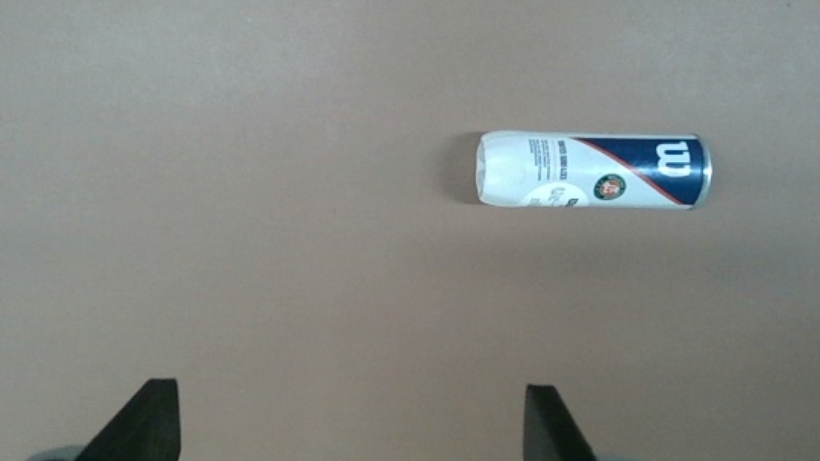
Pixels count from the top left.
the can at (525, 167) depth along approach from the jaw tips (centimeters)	39.0
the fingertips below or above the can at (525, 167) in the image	below
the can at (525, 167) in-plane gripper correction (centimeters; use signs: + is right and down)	13.6, -5.5
